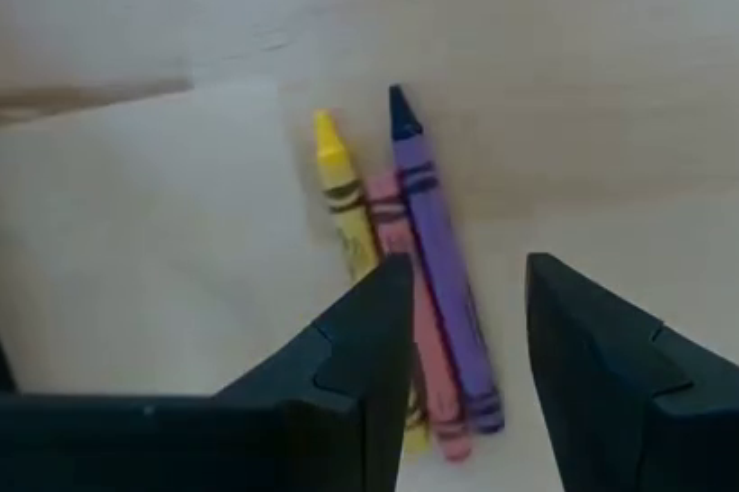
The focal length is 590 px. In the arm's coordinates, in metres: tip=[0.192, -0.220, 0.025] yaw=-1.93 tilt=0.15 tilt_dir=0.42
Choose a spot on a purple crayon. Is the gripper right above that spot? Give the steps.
Purple crayon: pixel (444, 260)
Spot straight below the gripper: (480, 218)
Error right in the picture ~ -0.009 m
Error up in the picture ~ -0.010 m
Picture right, in the arm's axes = (cos(yaw), sin(yaw)) = (cos(-1.93), sin(-1.93)) = (-0.352, -0.936)
Picture up, in the arm's axes = (-sin(yaw), cos(yaw)) = (0.936, -0.352)
Move = error right * picture right + error up * picture up = -0.009 * (-0.352, -0.936) + (-0.010) * (0.936, -0.352) = (-0.006, 0.012) m
Target = tip + move = (0.192, -0.220) + (-0.006, 0.012) = (0.186, -0.208) m
Length of the move = sqrt((-0.006)**2 + 0.012**2) = 0.013 m
Lined up (within 0.02 m)? 0.013 < 0.02, so yes
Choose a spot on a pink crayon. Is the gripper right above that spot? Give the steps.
Pink crayon: pixel (388, 209)
Spot straight below the gripper: (480, 218)
Error right in the picture ~ -0.024 m
Error up in the picture ~ 0.003 m
Picture right, in the arm's axes = (cos(yaw), sin(yaw)) = (cos(-1.93), sin(-1.93)) = (-0.352, -0.936)
Picture up, in the arm's axes = (-sin(yaw), cos(yaw)) = (0.936, -0.352)
Move = error right * picture right + error up * picture up = -0.024 * (-0.352, -0.936) + 0.003 * (0.936, -0.352) = (0.011, 0.021) m
Target = tip + move = (0.192, -0.220) + (0.011, 0.021) = (0.203, -0.199) m
Length of the move = sqrt(0.011**2 + 0.021**2) = 0.024 m
Lined up (within 0.02 m)? 0.024 >= 0.02, so no
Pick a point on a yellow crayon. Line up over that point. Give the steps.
Yellow crayon: pixel (336, 166)
Spot straight below the gripper: (480, 218)
Error right in the picture ~ -0.036 m
Error up in the picture ~ 0.014 m
Picture right, in the arm's axes = (cos(yaw), sin(yaw)) = (cos(-1.93), sin(-1.93)) = (-0.352, -0.936)
Picture up, in the arm's axes = (-sin(yaw), cos(yaw)) = (0.936, -0.352)
Move = error right * picture right + error up * picture up = -0.036 * (-0.352, -0.936) + 0.014 * (0.936, -0.352) = (0.026, 0.029) m
Target = tip + move = (0.192, -0.220) + (0.026, 0.029) = (0.218, -0.191) m
Length of the move = sqrt(0.026**2 + 0.029**2) = 0.039 m
Lined up already (within 0.02 m)? 0.039 >= 0.02, so no
